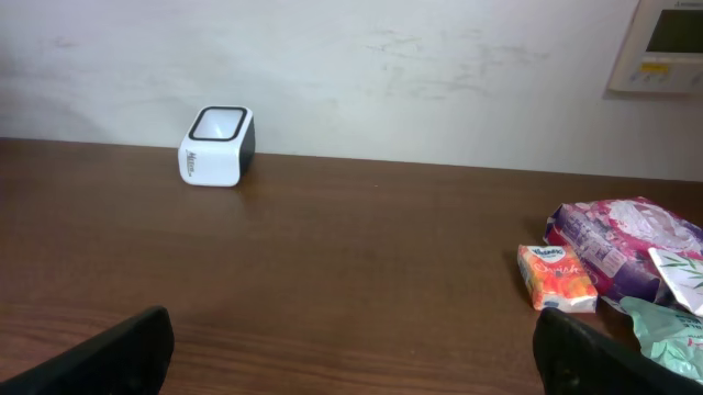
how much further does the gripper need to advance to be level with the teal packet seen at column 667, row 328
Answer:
133 millimetres
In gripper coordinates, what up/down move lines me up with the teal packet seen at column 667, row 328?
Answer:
Down by 133 millimetres
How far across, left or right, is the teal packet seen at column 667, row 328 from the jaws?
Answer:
Right by 242 millimetres
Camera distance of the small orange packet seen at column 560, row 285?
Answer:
323 millimetres
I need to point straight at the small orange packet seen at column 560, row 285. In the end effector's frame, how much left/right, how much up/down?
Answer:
Right by 193 millimetres, down by 138 millimetres
